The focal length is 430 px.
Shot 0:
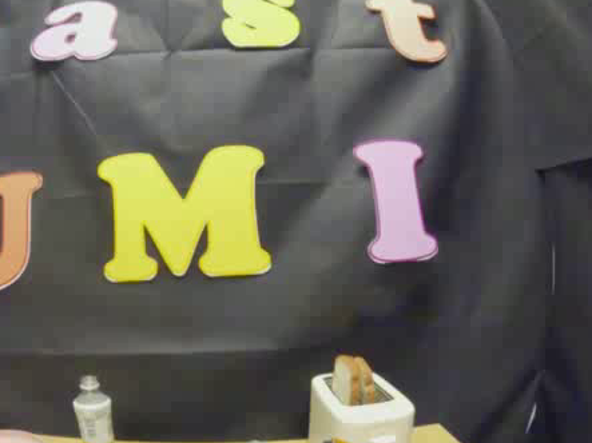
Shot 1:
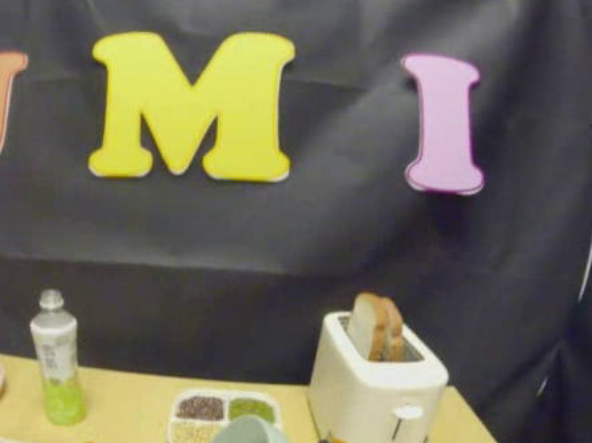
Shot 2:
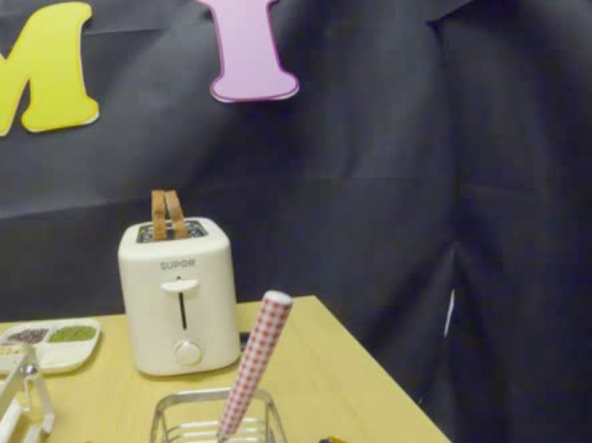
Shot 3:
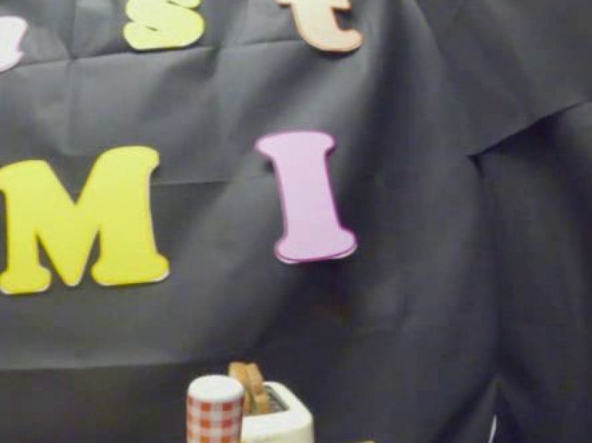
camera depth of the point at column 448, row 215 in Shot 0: 0.990 m
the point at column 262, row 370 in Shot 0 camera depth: 0.849 m
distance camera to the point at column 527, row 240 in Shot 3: 0.803 m
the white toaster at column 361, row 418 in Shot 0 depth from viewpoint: 0.541 m
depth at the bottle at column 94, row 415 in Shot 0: 0.545 m
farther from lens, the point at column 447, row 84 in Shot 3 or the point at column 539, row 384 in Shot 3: the point at column 447, row 84 in Shot 3
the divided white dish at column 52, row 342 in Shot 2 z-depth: 0.490 m
